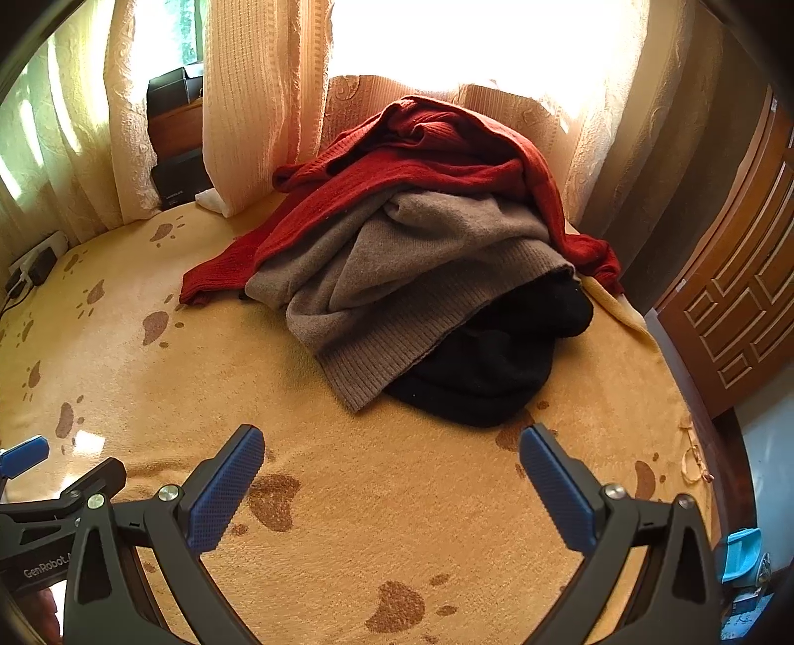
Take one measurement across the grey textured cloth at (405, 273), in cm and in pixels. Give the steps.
Physical size: about 12.1 cm
Endpoints: (360, 202), (445, 335)
Apparent size = sqrt((445 - 360)^2 + (335 - 202)^2) = 158 px
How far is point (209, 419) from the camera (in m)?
0.214
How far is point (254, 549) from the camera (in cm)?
16.3
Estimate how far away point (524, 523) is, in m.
0.185
